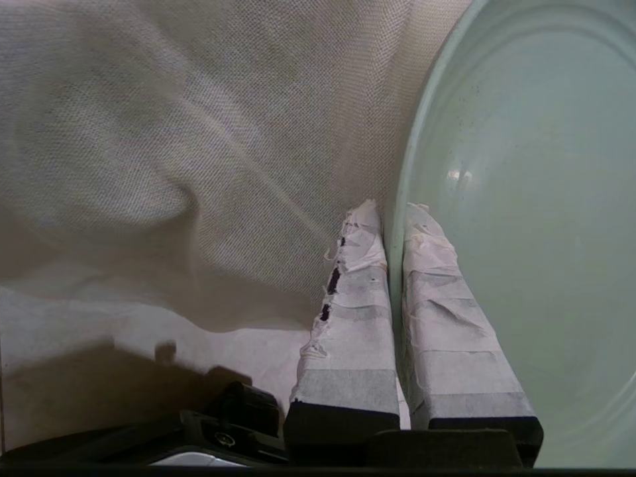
What's farther from the viewpoint: pixel x=193, y=453 or pixel x=105, y=376? -> pixel x=105, y=376
Has pixel x=54, y=430 got more than 1000 mm of space between it and the camera? -> No
I need the actual distance from the plate at pixel x=591, y=219 to pixel x=193, y=453, not the on-screen one. Use millimetres. -> 354
The plate at pixel x=591, y=219 is how far from the camera (millimetres)? -> 171
Distance of pixel x=540, y=71 from the lens (millimetres)? -> 149
